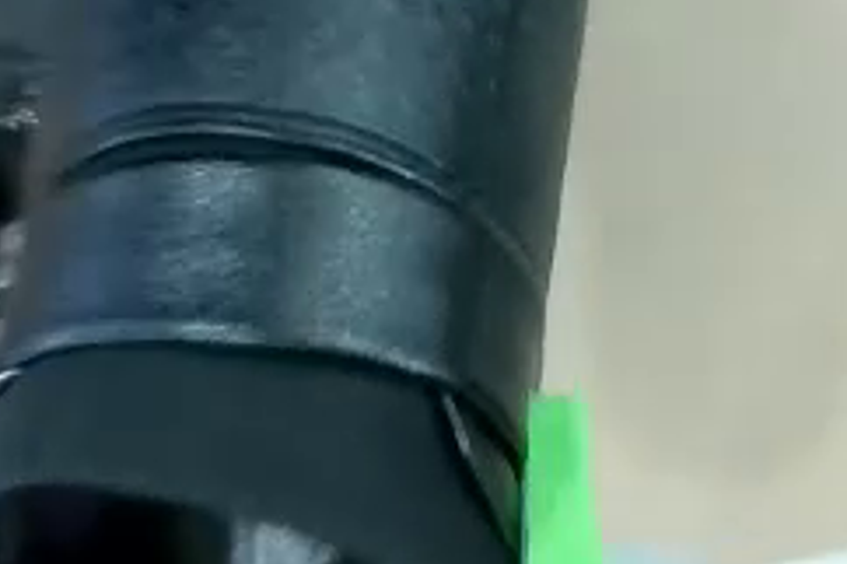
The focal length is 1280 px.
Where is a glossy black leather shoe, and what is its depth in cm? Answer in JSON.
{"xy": [274, 306], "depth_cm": 12.0}
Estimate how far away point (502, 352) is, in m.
0.132
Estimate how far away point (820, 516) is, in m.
0.402
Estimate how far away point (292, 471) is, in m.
0.109
